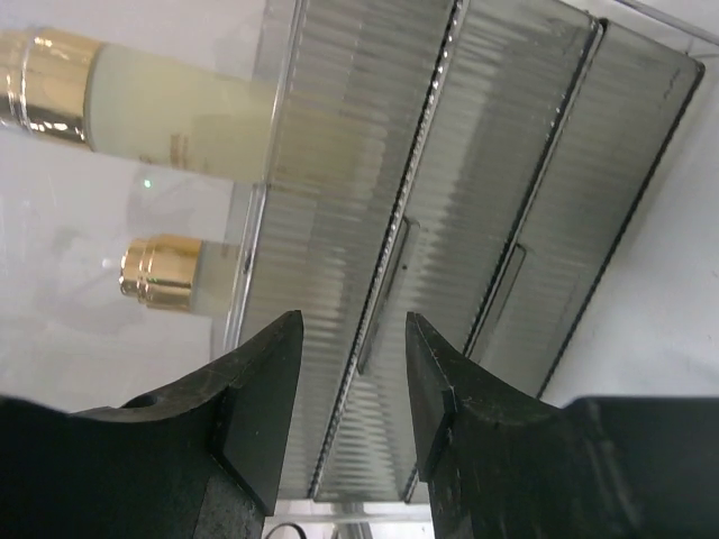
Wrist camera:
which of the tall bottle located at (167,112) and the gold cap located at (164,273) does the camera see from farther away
gold cap
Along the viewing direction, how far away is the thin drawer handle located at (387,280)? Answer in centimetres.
17.4
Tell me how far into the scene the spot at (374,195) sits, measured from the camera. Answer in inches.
6.3
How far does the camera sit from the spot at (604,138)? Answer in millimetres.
170
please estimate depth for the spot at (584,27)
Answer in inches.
5.9
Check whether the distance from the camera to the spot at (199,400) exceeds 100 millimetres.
no
